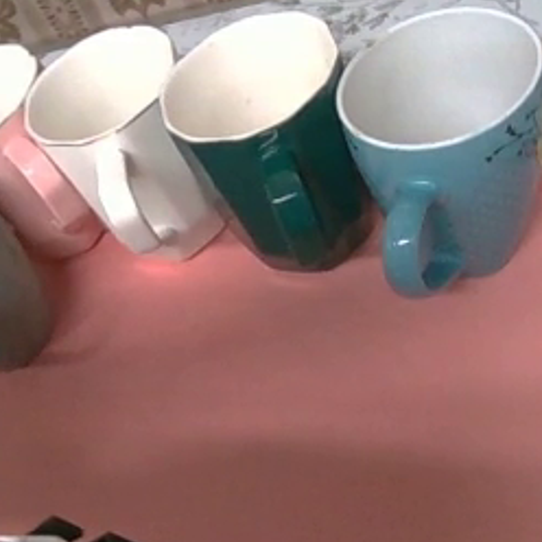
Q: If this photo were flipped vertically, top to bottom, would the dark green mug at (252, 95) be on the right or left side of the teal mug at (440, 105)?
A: Left.
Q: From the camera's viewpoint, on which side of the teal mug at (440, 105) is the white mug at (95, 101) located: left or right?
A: Left.
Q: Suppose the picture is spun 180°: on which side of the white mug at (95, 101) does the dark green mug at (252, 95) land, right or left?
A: Left.
